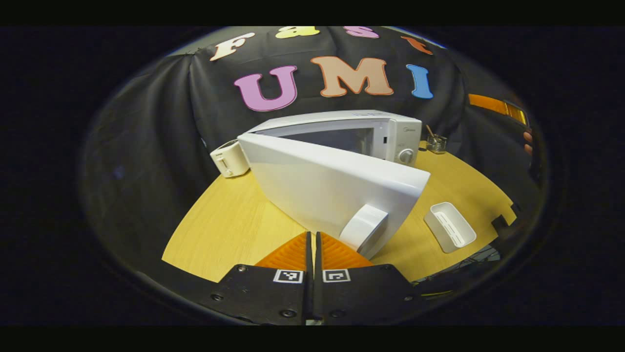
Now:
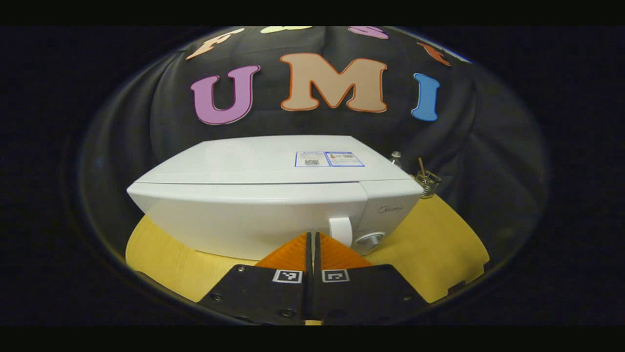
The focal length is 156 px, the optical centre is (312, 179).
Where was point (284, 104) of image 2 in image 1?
[323, 93]
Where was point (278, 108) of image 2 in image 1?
[318, 95]
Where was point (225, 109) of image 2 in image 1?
[274, 98]
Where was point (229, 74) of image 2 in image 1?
[271, 72]
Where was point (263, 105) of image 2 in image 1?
[305, 94]
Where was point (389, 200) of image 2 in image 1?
[406, 124]
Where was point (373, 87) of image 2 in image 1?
[380, 77]
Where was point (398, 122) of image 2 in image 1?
[404, 101]
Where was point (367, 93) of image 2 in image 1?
[377, 82]
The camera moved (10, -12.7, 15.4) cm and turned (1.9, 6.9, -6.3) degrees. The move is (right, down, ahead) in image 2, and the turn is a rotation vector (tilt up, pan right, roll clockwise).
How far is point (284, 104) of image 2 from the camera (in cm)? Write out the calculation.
Match in image 1: (323, 93)
Lens distortion: too large to triangulate
Depth ≈ 43.3 cm
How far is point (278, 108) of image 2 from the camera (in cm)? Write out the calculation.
Match in image 1: (318, 95)
Lens distortion: too large to triangulate
Depth ≈ 44.0 cm
